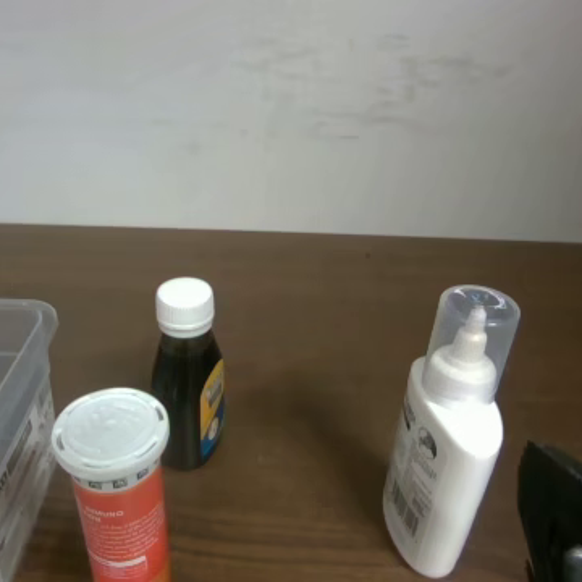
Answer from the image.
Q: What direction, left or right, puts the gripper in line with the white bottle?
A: right
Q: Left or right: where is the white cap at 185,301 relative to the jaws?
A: left
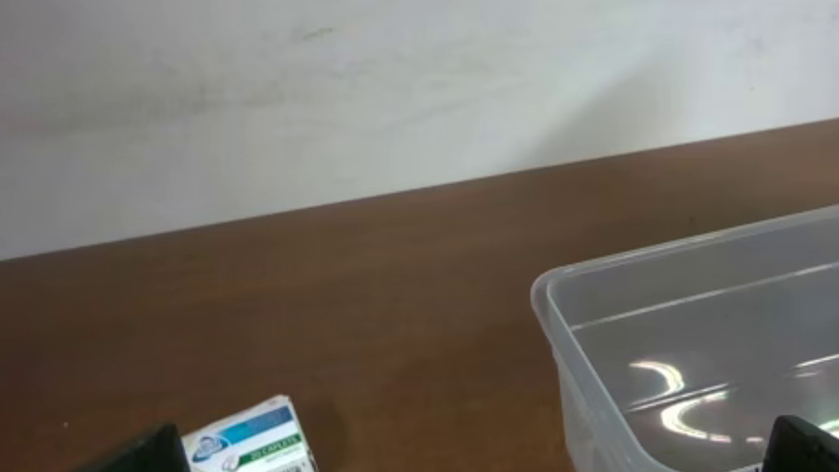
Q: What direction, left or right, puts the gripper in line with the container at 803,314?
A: right
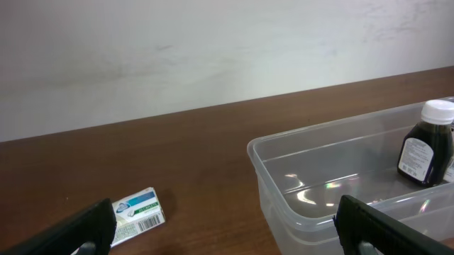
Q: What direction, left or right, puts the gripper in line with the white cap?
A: right
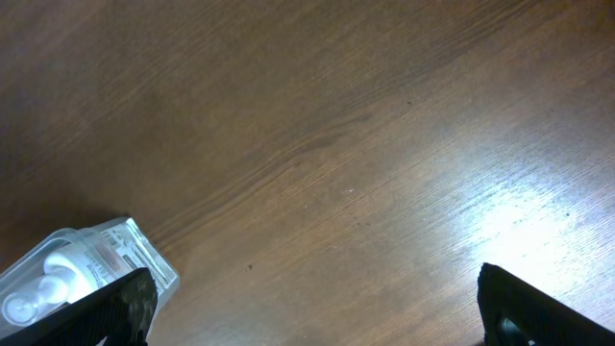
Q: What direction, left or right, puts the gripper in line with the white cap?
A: left
